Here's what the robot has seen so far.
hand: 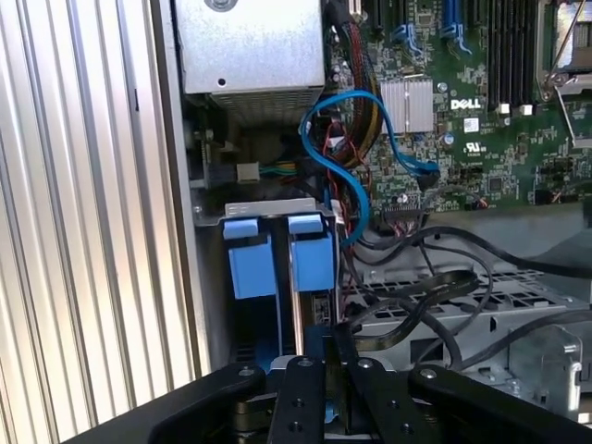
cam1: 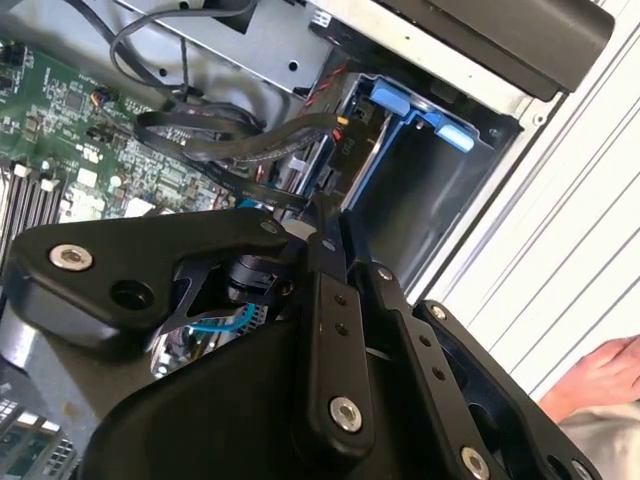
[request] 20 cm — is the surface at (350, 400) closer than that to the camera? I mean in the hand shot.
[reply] yes
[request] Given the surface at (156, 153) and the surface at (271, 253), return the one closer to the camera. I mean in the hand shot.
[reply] the surface at (271, 253)
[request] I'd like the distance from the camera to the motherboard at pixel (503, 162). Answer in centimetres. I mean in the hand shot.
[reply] 32.6 cm
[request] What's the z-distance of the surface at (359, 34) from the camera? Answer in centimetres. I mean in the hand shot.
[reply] 23.5 cm
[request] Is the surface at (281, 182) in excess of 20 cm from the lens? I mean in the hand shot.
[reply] yes
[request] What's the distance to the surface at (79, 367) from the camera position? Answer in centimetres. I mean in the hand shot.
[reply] 33.0 cm
